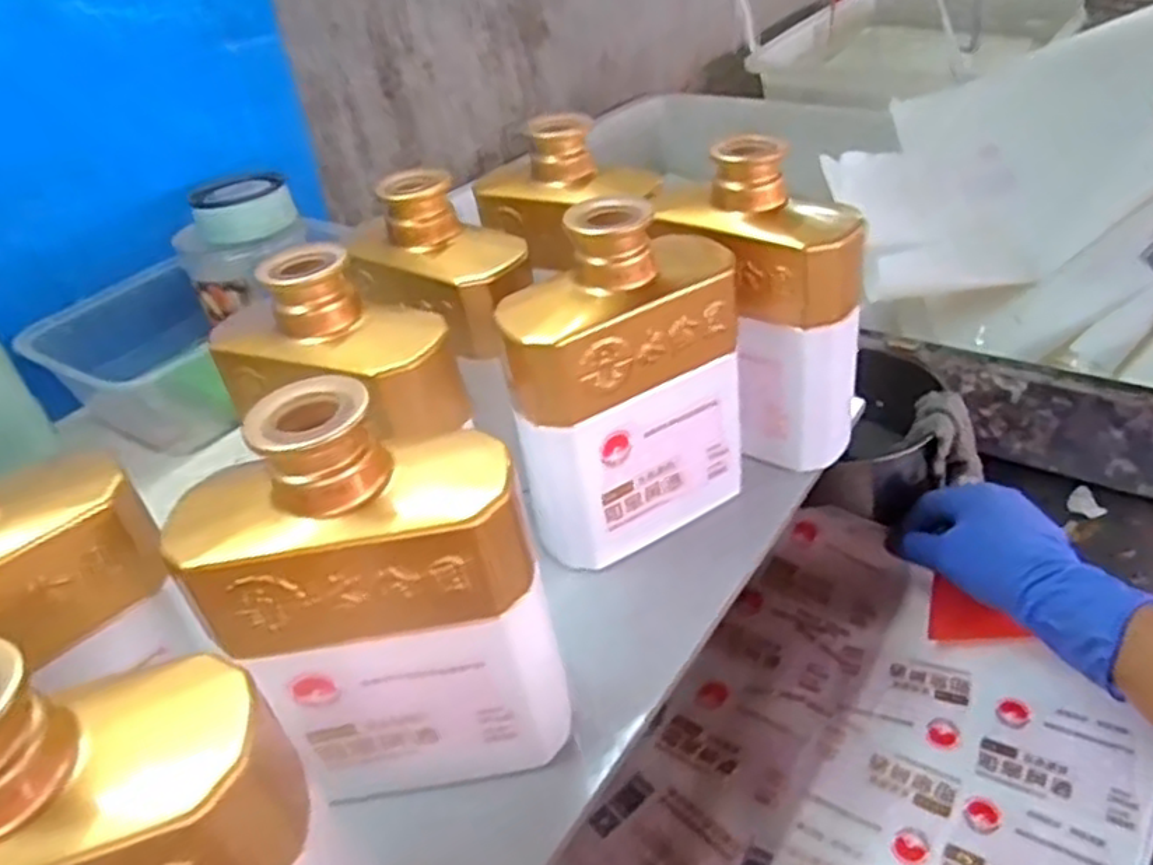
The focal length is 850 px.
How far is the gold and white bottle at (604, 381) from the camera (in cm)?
39.8
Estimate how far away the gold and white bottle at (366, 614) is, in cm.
29.9
